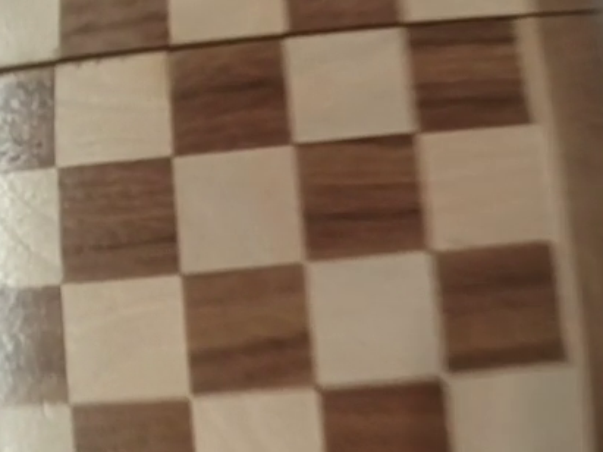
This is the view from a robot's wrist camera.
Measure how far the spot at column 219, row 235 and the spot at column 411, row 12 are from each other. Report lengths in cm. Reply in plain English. About 7.6 cm apart.
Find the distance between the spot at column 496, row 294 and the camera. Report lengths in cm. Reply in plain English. About 17.7 cm.
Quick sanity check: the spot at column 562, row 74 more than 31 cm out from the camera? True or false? false
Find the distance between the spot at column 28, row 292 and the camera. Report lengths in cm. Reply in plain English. Around 18.3 cm.
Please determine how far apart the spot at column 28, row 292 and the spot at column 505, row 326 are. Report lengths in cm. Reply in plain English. About 11.8 cm, straight-line.
